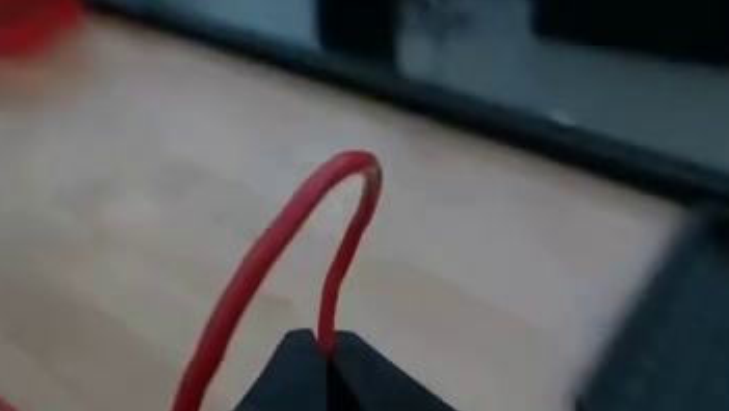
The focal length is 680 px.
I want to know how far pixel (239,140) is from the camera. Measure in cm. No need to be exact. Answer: 49 centimetres.
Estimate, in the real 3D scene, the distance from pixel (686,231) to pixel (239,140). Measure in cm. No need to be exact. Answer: 29 centimetres.
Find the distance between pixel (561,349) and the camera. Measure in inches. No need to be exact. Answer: 13 inches.
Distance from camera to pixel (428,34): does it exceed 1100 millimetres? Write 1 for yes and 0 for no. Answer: 1
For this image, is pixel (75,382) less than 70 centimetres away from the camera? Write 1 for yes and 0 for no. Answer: 1
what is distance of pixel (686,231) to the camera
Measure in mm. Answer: 371 millimetres.
